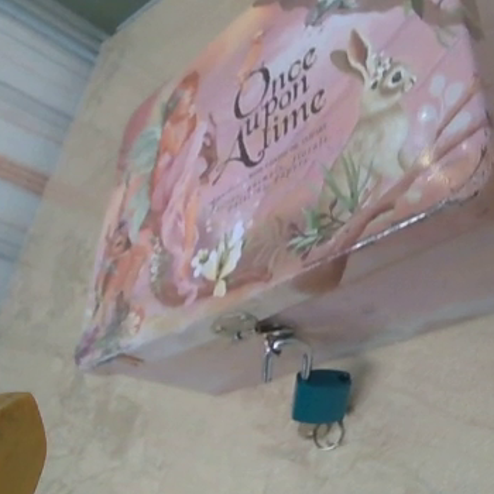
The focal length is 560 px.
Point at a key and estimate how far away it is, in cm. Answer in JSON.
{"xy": [328, 436], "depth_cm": 26.4}
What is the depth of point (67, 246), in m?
0.62
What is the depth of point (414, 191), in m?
0.17
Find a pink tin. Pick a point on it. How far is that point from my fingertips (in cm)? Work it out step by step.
Where the fingertips would meet: at (321, 420), depth ≈ 9.4 cm
Pink tin: at (335, 139), depth ≈ 20.5 cm
Forward = object depth − fingertip depth = 20.5 − 9.4 = 11.1 cm
Right of the fingertips ≈ 0.6 cm
Down from the fingertips ≈ -6.4 cm
Total distance = √(forward² + right² + down²) = √(11.1² + 0.6² + (-6.4)²) = 12.8 cm
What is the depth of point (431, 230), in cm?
16.7
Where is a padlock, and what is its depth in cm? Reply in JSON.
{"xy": [321, 397], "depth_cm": 24.6}
